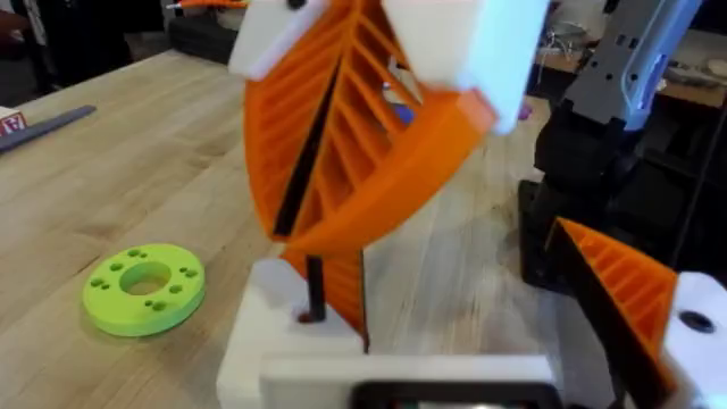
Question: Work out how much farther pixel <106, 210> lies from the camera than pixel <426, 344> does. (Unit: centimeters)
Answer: 8.8

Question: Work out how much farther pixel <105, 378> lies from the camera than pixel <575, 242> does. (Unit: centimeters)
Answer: 17.1

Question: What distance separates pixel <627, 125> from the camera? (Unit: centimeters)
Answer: 37.3

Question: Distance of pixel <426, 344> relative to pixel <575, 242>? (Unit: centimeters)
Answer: 24.7

